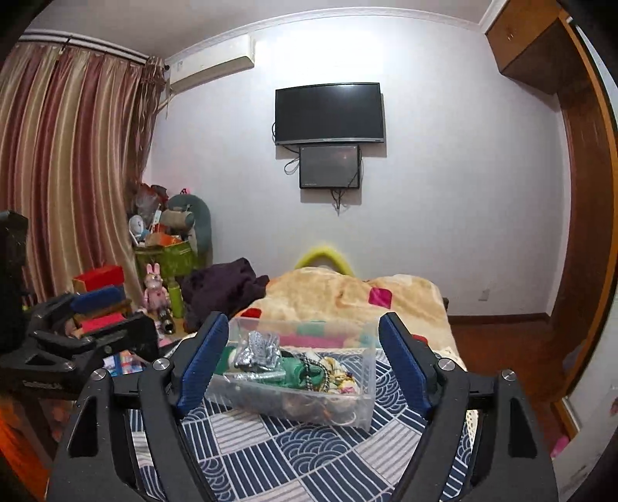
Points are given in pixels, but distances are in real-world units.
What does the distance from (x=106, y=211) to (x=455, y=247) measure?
8.502 ft

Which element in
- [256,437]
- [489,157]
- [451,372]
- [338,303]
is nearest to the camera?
[451,372]

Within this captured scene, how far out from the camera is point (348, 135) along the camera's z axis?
1374 millimetres

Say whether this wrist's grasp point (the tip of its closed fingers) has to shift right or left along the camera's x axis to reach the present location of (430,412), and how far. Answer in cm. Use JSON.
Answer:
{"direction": "right", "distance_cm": 4.4}

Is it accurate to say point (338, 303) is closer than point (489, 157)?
Yes

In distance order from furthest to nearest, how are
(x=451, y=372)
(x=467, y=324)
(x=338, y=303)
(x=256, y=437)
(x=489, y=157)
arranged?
(x=467, y=324), (x=489, y=157), (x=338, y=303), (x=256, y=437), (x=451, y=372)

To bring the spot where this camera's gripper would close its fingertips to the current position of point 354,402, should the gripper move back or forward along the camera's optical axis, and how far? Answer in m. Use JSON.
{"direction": "forward", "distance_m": 0.098}

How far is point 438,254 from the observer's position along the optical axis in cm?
148.2

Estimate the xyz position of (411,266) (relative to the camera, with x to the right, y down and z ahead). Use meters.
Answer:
(0.767, 0.069, 1.556)

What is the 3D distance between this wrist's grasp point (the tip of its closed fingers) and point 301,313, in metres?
0.685

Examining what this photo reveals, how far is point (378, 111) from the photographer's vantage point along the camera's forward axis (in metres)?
1.287

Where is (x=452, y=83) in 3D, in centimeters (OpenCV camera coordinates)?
(109.0, -125.1, 111.7)

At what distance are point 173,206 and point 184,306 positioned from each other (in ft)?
3.620

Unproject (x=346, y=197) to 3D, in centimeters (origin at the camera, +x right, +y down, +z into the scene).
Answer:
(29.7, -39.2, 155.4)

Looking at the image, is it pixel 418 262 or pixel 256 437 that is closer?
pixel 256 437

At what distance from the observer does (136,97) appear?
1409mm

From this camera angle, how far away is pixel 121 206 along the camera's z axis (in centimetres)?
147.2

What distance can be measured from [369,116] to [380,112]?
0.084 m

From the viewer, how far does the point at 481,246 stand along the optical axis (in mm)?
1375

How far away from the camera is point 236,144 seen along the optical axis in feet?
5.390

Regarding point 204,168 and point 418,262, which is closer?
point 418,262

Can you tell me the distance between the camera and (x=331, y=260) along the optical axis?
5.463ft

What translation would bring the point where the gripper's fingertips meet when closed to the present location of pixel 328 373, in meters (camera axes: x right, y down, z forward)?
(0.034, 0.120, 0.161)

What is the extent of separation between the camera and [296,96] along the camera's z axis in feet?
4.527

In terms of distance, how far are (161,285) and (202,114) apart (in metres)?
1.488

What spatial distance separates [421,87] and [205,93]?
1733mm

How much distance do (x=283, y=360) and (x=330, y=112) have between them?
5.029 ft
